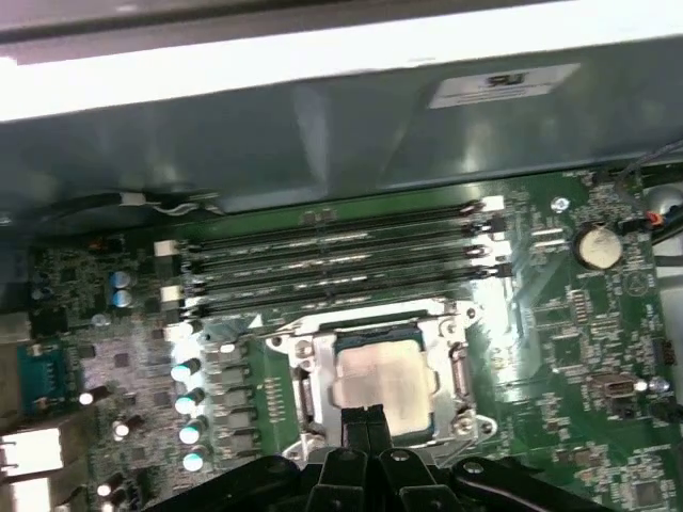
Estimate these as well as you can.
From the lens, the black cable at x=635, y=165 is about 20.0 cm away.
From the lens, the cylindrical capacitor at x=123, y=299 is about 19.3 cm away.
